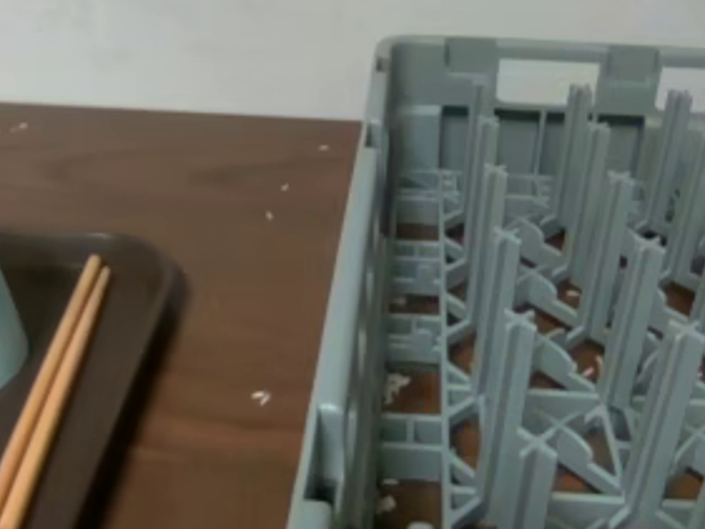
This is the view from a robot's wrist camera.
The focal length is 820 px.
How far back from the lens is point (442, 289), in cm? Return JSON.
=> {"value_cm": 40.1}
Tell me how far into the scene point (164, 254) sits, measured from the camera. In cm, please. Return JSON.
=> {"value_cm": 43.2}
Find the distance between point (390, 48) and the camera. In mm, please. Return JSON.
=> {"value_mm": 448}
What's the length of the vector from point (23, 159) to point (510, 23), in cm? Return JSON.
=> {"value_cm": 34.3}
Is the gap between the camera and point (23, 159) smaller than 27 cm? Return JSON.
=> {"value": false}
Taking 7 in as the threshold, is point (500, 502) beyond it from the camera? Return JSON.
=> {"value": true}
